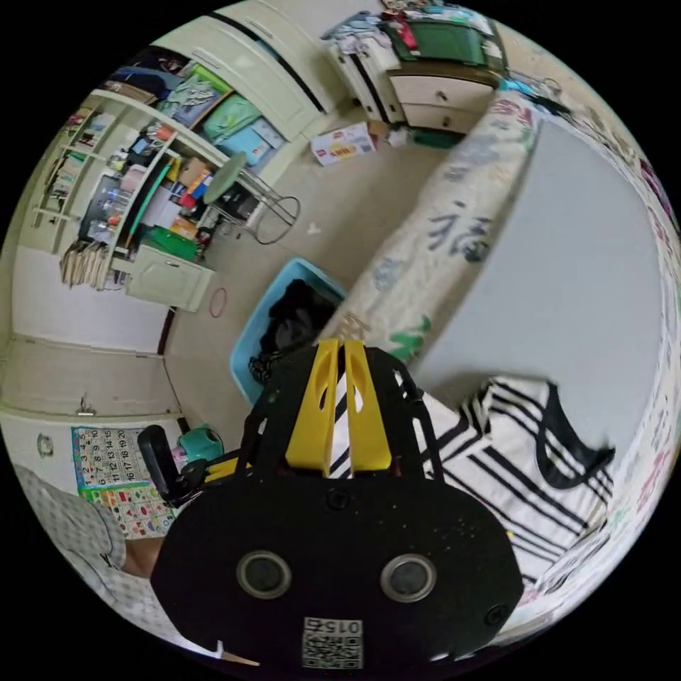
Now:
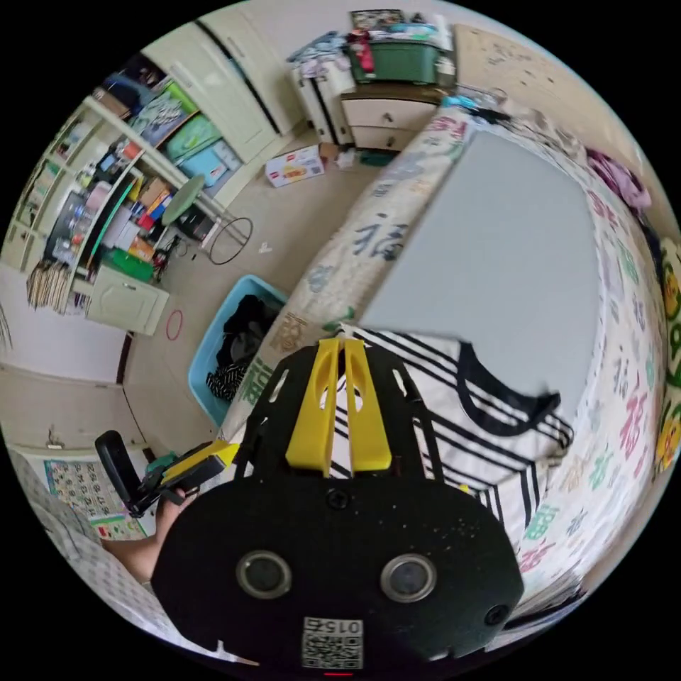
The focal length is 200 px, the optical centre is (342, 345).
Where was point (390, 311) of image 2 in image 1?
[477, 332]
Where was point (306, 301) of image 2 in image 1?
[370, 301]
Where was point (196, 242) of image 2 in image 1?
[240, 221]
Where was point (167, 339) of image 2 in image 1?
[211, 316]
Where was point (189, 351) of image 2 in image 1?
[232, 331]
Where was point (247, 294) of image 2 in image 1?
[294, 278]
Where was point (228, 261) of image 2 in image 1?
[275, 241]
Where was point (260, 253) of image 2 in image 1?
[309, 234]
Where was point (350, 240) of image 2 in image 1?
[423, 230]
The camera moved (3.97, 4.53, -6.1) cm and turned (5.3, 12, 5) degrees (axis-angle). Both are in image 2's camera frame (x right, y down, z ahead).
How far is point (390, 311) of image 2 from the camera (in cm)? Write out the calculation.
Match in image 1: (477, 332)
Lens distortion: too large to triangulate
Estimated depth ≈ 30.9 cm
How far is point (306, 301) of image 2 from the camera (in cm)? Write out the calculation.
Match in image 1: (370, 301)
Lens distortion: small
With the camera's turn undone = (370, 301) rotated by (-5.3, -12, -5) degrees = (325, 320)
Disparity in x = 325 - 306 = 19 px
Pixels from centre = 325 - 342 = -17 px
Depth = (focal length * move right - pixels from centre * move ahead) / disparity = (200 * 3.97 - (-17) * (-6.1)) / 19 = (794 - 103.7) / 19 = 690.3 / 19 = 36.3 cm
